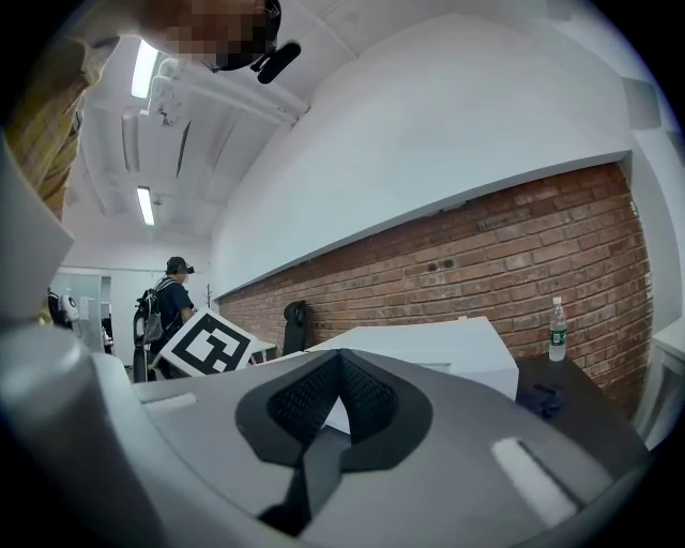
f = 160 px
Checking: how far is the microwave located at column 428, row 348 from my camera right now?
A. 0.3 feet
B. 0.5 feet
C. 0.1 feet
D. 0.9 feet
D. 0.9 feet
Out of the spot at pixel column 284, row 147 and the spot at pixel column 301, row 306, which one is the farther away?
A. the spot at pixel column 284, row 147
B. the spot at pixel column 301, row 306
A. the spot at pixel column 284, row 147
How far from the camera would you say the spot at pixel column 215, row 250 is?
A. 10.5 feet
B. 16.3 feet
A. 10.5 feet
